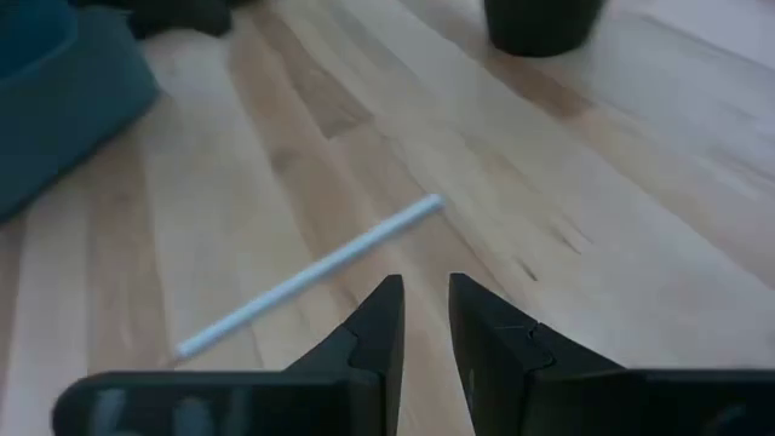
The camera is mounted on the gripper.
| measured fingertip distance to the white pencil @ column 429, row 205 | 0.13m. |
